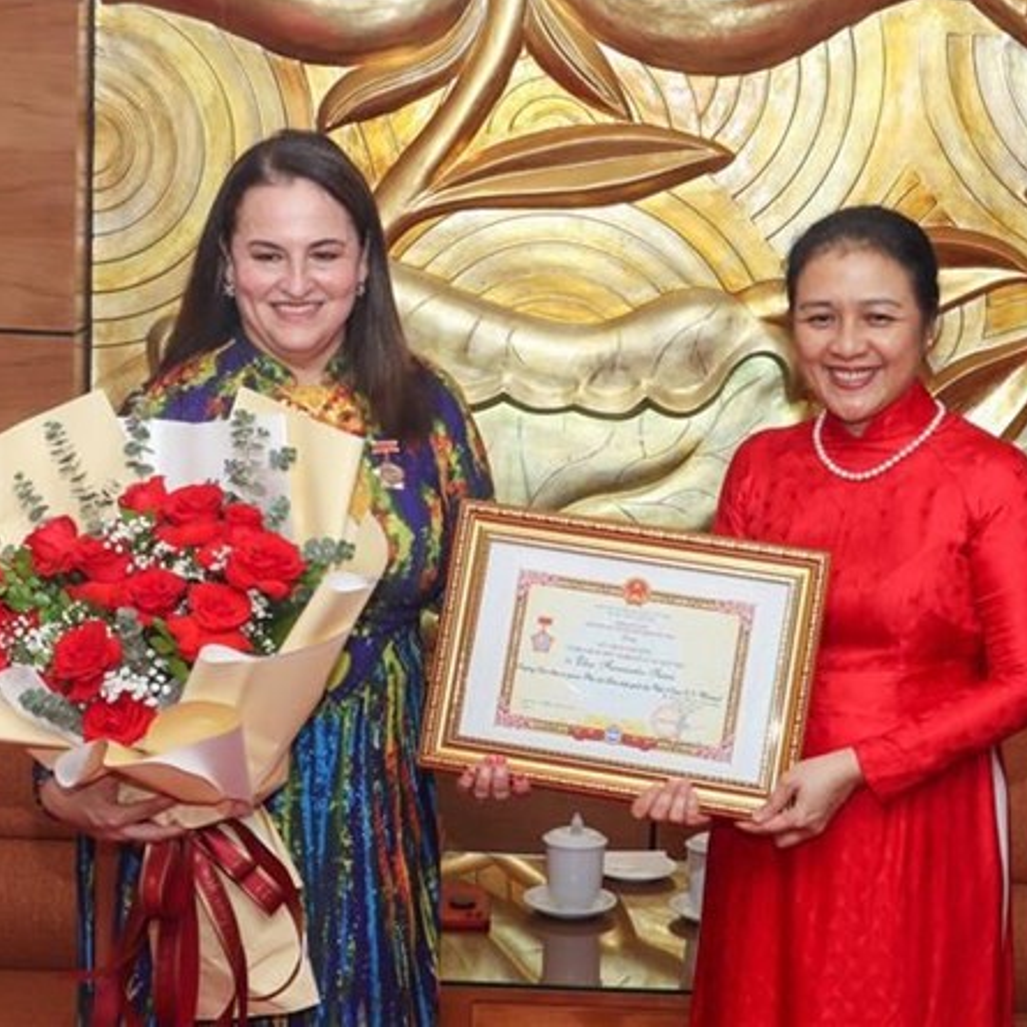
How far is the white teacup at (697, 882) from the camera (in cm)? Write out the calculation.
Edges: (697, 832), (697, 920)
True size ≈ 11.9 cm
Size in pixels = 920 - 832 = 88 px
Focal length ≈ 1980 px
Distance = focal length · true size / size in pixels = 1980 · 11.9 / 88 = 267.8 cm
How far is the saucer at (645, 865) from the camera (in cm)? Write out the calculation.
Edges: (603, 866), (678, 866)
True size ≈ 10.5 cm
Size in pixels = 678 - 603 = 75 px
Distance = focal length · true size / size in pixels = 1980 · 10.5 / 75 = 277.2 cm
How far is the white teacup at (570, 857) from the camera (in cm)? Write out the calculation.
Edges: (575, 813), (585, 911)
True size ≈ 13.0 cm
Size in pixels = √((585 - 575)² + (911 - 813)²) = 99 px
Distance = focal length · true size / size in pixels = 1980 · 13.0 / 99 = 260.0 cm
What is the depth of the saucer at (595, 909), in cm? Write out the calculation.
Edges: (523, 900), (616, 905)
True size ≈ 12.4 cm
Size in pixels = √((616 - 523)² + (905 - 900)²) = 93 px
Distance = focal length · true size / size in pixels = 1980 · 12.4 / 93 = 264.0 cm
